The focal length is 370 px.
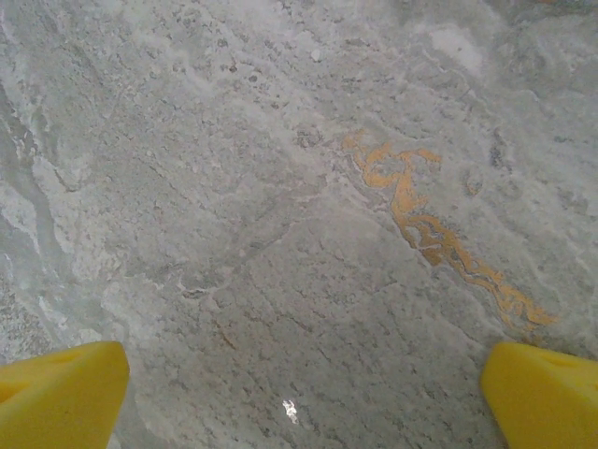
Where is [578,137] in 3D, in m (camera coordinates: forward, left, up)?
(0.092, -0.070, 0.022)

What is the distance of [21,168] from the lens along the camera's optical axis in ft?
0.46

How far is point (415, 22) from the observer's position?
0.344 ft

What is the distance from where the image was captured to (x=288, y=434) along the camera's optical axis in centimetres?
10.4

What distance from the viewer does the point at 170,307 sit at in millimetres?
117

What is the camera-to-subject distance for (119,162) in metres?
0.13

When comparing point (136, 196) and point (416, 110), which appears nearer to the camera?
point (416, 110)

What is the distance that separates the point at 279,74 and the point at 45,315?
0.387 feet

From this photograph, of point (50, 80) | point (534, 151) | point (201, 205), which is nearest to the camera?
point (534, 151)

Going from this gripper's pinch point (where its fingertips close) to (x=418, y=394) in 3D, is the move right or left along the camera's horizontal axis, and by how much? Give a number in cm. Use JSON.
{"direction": "right", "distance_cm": 2.9}

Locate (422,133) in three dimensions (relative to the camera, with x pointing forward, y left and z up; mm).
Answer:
(102, -33, 25)

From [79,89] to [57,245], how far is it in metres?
0.06

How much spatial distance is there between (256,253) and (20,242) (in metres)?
0.10

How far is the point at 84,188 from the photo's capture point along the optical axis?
13.0cm

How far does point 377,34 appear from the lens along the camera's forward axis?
107mm

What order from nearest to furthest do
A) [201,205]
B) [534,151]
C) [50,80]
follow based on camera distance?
[534,151] → [201,205] → [50,80]

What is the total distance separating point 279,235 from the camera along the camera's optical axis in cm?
11.0

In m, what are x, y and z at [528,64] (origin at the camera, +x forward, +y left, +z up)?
(0.096, -0.060, 0.043)

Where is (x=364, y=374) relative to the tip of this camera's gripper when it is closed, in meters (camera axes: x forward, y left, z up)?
(0.007, -0.015, -0.006)

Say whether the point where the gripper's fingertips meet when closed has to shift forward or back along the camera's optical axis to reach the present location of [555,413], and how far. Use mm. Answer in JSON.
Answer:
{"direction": "back", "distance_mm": 23}

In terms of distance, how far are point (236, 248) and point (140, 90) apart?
6.7 centimetres

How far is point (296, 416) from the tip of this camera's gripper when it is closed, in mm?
23

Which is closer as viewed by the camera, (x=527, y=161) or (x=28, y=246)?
(x=527, y=161)

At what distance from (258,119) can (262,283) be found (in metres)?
0.05

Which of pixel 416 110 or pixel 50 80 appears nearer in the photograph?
pixel 416 110

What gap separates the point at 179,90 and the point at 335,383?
0.346ft

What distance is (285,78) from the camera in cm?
11.4
